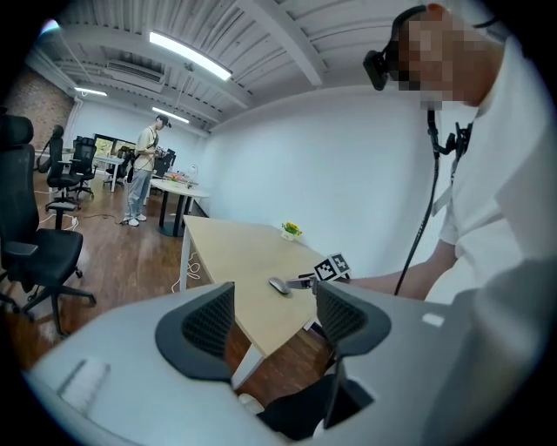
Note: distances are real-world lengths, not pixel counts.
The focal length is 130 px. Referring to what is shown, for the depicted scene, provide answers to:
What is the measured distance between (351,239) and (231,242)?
3.247ft

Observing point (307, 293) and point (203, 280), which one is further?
point (203, 280)

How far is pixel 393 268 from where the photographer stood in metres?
0.826

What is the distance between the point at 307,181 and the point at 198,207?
138.89 inches

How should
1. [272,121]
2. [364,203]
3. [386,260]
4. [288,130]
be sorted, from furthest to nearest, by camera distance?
[272,121]
[288,130]
[364,203]
[386,260]

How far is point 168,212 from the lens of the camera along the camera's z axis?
2.472 m

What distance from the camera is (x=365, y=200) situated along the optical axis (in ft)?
3.361

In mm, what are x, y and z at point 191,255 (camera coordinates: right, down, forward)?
(-1243, 474, 1624)

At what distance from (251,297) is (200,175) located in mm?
4777

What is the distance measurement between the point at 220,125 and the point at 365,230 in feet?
15.642

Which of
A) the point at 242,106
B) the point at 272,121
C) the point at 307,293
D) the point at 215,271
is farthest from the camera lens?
the point at 242,106

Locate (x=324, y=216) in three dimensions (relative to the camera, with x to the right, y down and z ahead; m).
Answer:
(0.448, -0.057, 1.264)

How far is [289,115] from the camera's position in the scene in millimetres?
1676

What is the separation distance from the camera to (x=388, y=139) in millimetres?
884

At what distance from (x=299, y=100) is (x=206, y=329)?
2468mm

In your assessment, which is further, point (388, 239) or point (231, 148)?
point (231, 148)

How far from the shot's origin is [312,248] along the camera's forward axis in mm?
1309

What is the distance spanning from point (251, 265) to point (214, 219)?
637 millimetres

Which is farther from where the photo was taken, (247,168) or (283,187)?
(247,168)

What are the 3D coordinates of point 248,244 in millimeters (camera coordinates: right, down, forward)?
(-208, 151, 872)

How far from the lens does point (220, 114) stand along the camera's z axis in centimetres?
337.5

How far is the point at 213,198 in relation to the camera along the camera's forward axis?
2990mm

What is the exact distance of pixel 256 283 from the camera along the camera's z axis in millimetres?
519
